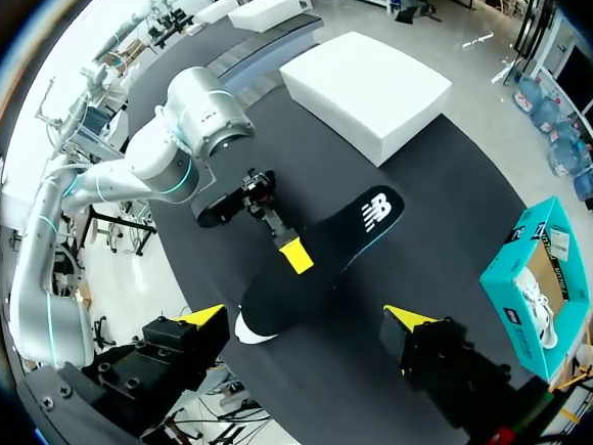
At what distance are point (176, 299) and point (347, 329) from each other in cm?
159.8

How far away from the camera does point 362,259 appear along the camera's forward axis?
47.6 cm

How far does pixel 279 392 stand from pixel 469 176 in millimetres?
787

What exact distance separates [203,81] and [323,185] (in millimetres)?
375

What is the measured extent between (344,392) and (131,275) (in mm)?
2330

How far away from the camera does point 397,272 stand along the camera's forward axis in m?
0.45

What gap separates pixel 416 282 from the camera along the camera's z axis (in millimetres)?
428

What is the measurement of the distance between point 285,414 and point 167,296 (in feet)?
5.15

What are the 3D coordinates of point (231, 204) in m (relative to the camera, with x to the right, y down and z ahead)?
(-0.077, -0.022, 0.248)

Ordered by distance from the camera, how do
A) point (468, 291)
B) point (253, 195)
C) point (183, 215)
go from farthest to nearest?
point (183, 215) > point (468, 291) > point (253, 195)

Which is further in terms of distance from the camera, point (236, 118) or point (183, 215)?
point (183, 215)

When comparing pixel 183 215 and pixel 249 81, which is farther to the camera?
pixel 249 81

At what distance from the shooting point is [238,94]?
0.72 metres

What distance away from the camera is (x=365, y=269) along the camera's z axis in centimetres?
46.9

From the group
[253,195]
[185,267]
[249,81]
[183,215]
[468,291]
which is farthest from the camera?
[249,81]

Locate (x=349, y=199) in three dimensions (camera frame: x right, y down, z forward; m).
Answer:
(0.129, -0.056, 0.514)

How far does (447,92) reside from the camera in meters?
0.38

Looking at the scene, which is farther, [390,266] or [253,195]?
[390,266]

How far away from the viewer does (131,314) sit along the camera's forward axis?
1673 mm

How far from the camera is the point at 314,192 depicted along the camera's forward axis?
543 millimetres

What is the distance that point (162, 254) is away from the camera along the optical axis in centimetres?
165.4

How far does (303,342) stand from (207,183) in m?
0.55

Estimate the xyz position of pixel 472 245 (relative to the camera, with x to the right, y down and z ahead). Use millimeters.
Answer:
(438, 51, 400)
